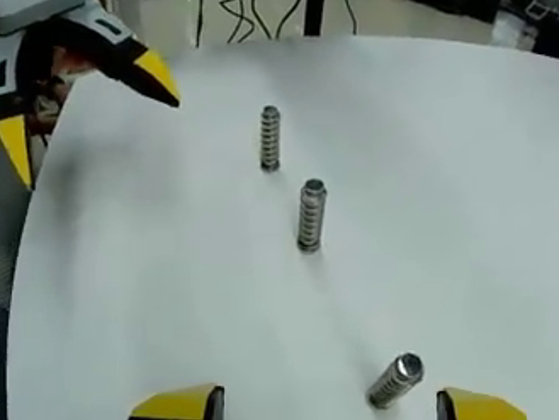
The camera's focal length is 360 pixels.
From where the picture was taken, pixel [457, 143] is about 35.5 cm away.
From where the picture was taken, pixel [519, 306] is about 21.5 cm away.
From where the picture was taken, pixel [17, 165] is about 16.9 cm away.
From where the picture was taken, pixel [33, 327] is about 20.4 cm away.
